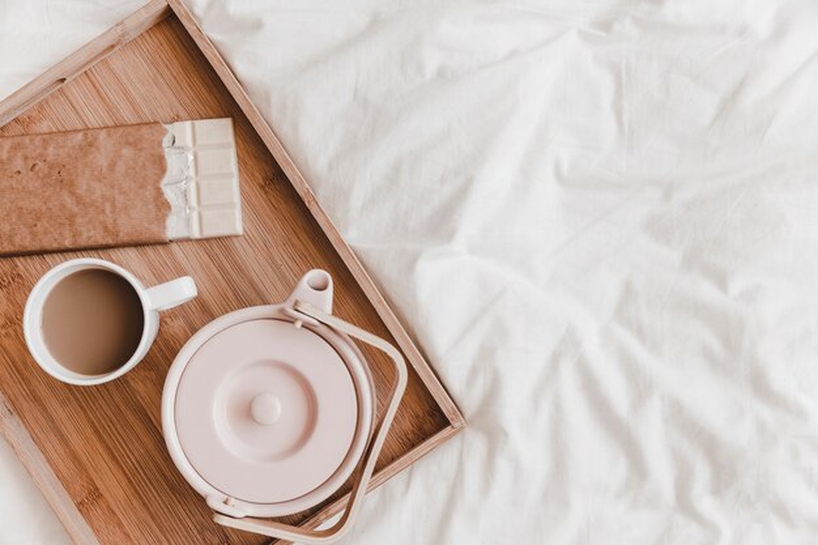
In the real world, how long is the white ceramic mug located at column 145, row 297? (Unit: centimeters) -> Roughly 11.5 cm
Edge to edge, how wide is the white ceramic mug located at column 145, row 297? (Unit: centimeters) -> Roughly 8.0 cm
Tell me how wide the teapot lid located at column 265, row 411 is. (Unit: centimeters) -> Roughly 12.0 cm
